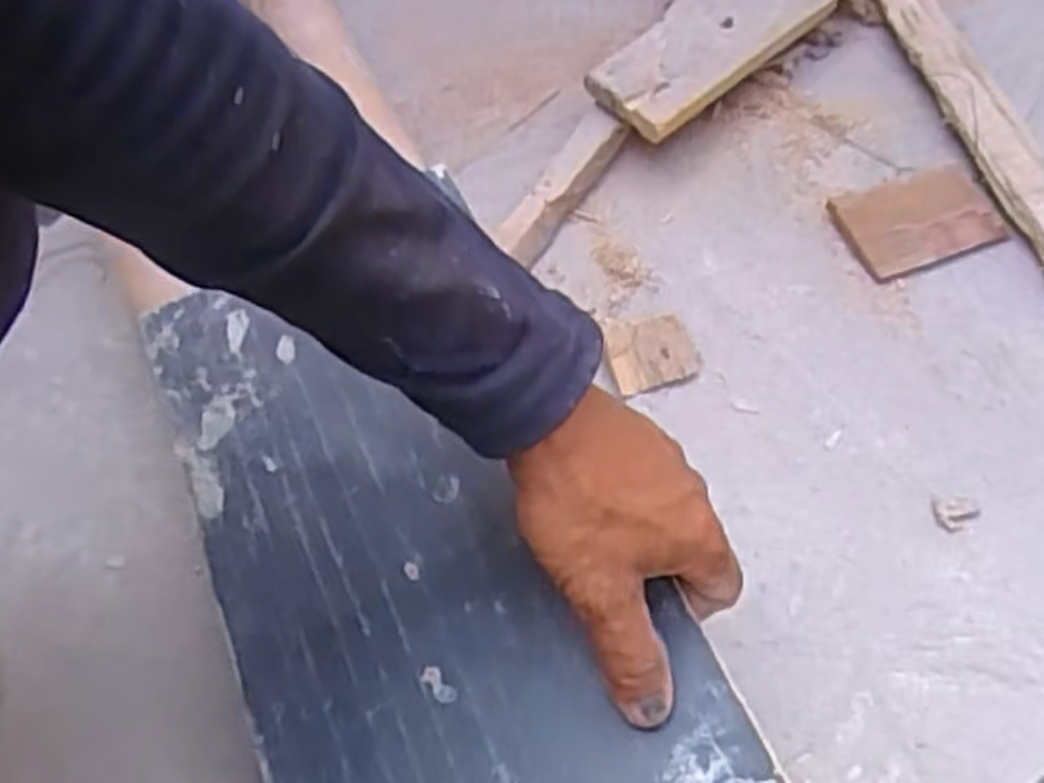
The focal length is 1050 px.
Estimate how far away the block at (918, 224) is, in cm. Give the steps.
Endpoints: (846, 244), (988, 194)
Physical span ≈ 11.2 cm
Span in the image = √((988 − 846)² + (244 − 194)²) = 151 px
Distance = focal length × physical span ÷ span in the image = 1050 × 11.2 ÷ 151 = 77.9 cm
